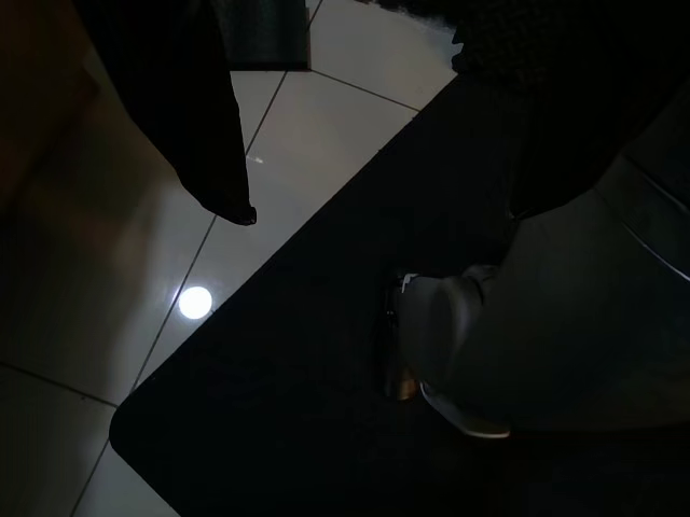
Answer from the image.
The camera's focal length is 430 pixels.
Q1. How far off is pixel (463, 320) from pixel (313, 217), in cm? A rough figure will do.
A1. The distance is about 41cm.

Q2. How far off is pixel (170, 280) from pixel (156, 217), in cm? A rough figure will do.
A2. The distance is about 10cm.

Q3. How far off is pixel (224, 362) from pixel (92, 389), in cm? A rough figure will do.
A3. The distance is about 17cm.

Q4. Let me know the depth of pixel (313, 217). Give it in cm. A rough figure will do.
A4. Close to 64cm.

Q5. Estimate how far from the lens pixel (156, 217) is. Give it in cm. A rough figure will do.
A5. 62cm.

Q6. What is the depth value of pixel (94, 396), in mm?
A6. Roughly 540mm.

